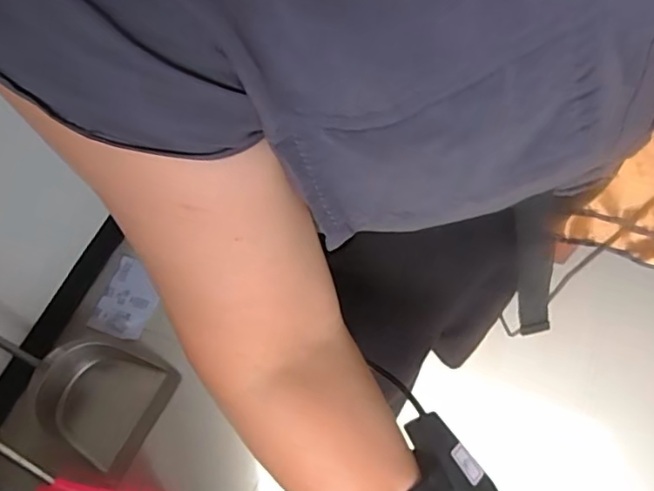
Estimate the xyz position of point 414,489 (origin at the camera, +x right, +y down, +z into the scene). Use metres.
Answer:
(0.047, 0.135, 0.295)

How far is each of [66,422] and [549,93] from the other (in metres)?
1.242

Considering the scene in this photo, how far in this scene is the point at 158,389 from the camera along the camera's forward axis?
3.921 feet

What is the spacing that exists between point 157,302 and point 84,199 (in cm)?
30.8

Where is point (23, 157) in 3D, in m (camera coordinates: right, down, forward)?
(-0.673, -0.194, 1.173)

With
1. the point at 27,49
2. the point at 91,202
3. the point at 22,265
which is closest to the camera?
the point at 27,49

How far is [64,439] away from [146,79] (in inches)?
47.36

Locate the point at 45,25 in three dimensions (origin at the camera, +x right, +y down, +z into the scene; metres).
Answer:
(-0.073, -0.056, 0.138)

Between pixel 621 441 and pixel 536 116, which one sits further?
pixel 621 441

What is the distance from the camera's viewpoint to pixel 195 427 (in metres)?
1.128

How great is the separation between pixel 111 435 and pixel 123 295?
33.8cm

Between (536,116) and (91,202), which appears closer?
(536,116)

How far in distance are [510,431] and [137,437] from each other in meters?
0.843

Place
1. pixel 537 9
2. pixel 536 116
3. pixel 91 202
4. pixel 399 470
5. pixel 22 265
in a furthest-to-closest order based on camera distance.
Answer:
1. pixel 91 202
2. pixel 22 265
3. pixel 399 470
4. pixel 536 116
5. pixel 537 9

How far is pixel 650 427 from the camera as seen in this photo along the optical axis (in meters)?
1.201

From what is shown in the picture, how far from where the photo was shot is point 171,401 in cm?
117.2

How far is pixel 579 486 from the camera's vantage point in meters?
1.178

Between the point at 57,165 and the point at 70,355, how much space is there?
17.54 inches

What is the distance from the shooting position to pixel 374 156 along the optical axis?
0.610 ft

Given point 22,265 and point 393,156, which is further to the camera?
point 22,265

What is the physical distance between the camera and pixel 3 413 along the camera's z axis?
1.142 metres

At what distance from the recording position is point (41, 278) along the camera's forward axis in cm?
120.4

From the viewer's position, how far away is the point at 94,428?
3.767 ft
